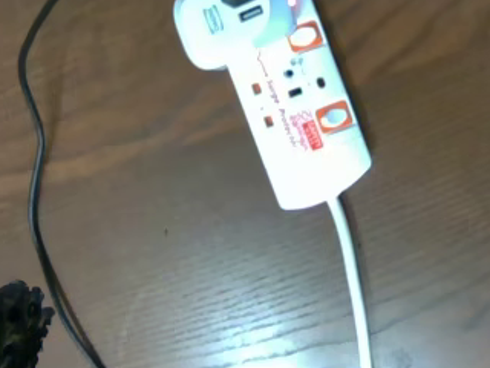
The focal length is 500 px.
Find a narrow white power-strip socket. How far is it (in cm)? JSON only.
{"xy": [261, 36], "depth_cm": 28.5}
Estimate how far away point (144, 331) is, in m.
0.365
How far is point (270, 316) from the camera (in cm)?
35.0
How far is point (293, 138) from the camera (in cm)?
31.5
